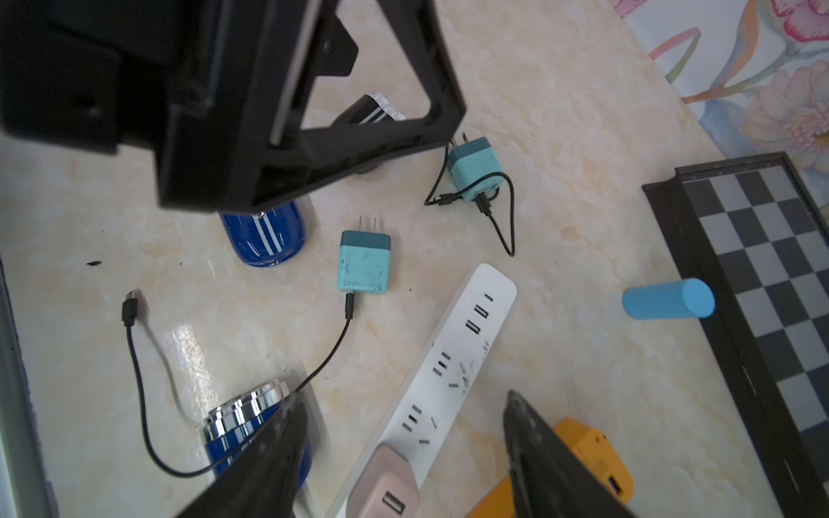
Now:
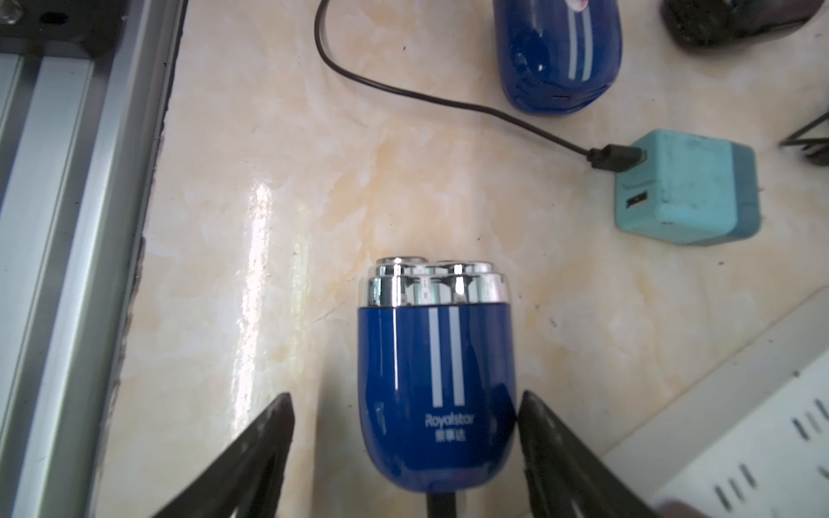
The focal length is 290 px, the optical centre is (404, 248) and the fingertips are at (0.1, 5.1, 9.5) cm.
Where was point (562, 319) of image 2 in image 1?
[331, 372]
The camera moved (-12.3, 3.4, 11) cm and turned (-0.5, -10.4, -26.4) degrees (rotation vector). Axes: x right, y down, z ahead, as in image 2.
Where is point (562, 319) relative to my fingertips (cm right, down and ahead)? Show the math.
Match in image 1: (331, 372)
Lens distortion: small
Without the rotation = (331, 372) rotated by (0.5, 10.4, 26.4) degrees = (339, 332)
Shift in x = 339 - 562 = -223 px
Pixels from centre = 339 - 404 = -65 px
Depth = (focal length * move right - pixels from centre * move ahead) / shift = (290 * (-12.3) - (-65) * 11) / (-223) = (-3567 - (-715)) / (-223) = -2852 / (-223) = 12.8 cm
Right of the camera ~ 7.0 cm
Down from the camera ~ 2.9 cm
Offset = (right, down, depth) - fingertips = (7.0, 2.9, 12.8) - (0.1, 5.1, 9.5) = (6.9, -2.2, 3.3) cm
Between the fingers? no
